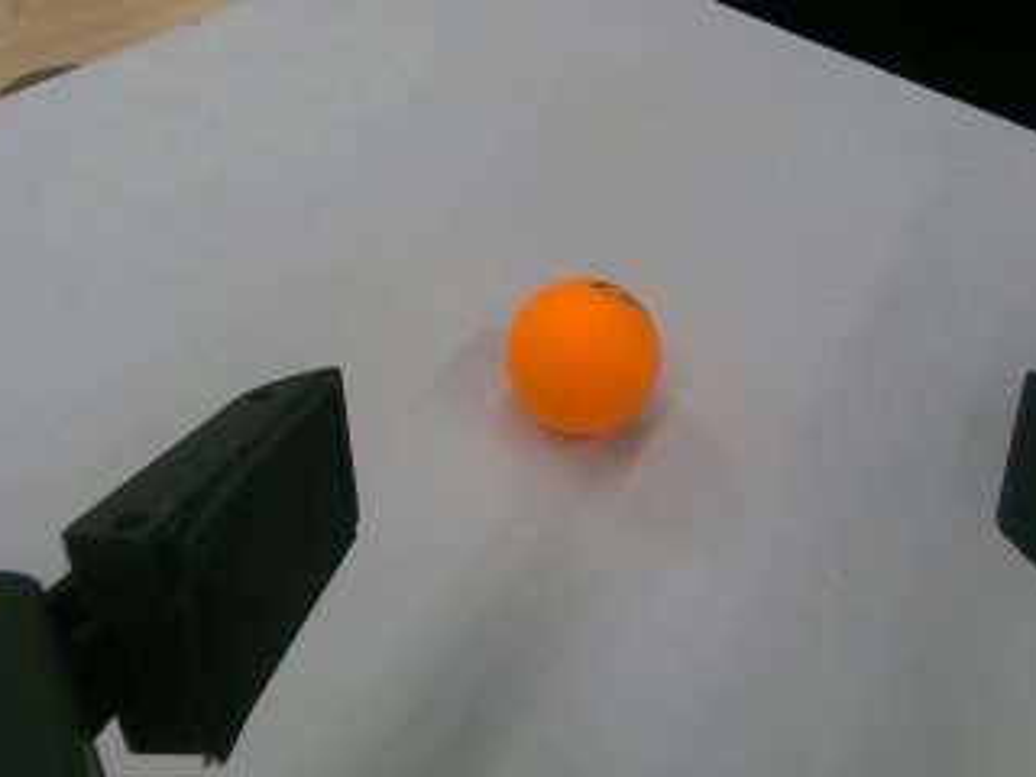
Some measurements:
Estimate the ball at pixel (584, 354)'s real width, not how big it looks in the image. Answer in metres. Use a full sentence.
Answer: Width-wise, the ball at pixel (584, 354) comes in at 0.038 m.
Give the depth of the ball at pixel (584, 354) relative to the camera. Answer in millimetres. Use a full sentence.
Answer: The ball at pixel (584, 354) appears at a camera distance of 168 mm.
